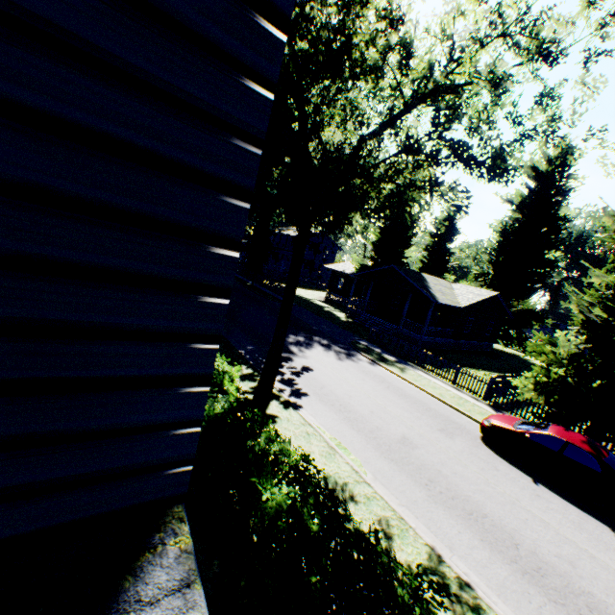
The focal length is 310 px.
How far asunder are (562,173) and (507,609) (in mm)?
44861

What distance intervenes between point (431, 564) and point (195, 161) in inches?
331

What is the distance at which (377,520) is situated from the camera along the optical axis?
7.10 metres

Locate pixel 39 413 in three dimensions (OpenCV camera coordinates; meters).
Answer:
(-0.74, 0.29, 0.85)

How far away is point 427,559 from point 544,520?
4971 millimetres

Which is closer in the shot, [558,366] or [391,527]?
[391,527]

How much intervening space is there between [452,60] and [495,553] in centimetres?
1294

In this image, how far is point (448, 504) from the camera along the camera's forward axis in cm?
840

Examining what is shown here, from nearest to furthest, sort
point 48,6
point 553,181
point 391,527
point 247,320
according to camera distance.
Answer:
point 48,6, point 391,527, point 247,320, point 553,181

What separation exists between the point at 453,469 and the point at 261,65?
12080mm

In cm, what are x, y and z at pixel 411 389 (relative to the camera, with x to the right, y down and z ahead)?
(564, 445, 1664)

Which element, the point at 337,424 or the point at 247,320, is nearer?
the point at 337,424

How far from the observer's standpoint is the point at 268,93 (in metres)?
0.95

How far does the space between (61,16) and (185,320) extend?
767 mm

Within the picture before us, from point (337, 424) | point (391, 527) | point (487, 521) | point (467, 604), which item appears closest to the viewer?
point (467, 604)

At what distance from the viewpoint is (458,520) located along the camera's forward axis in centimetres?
794

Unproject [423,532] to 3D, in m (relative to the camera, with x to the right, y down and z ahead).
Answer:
(2.73, 5.31, 7.25)

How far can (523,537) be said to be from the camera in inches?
312

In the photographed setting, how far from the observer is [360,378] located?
641 inches

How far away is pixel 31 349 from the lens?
2.63 ft

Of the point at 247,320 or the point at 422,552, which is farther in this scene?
the point at 247,320

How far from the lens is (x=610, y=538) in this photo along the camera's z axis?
346 inches

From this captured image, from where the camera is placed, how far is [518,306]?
39.0m
